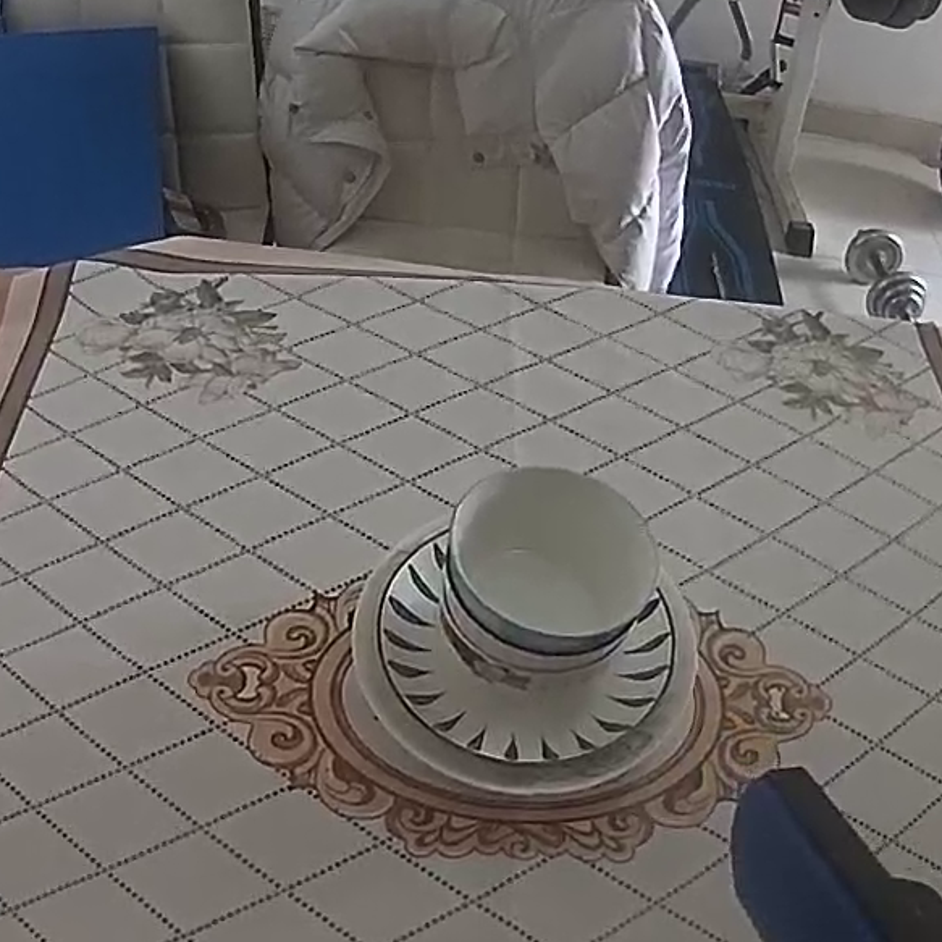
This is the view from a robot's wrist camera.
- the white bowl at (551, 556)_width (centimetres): 11
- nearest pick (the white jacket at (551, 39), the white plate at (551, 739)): white plate
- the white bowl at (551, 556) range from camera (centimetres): 53
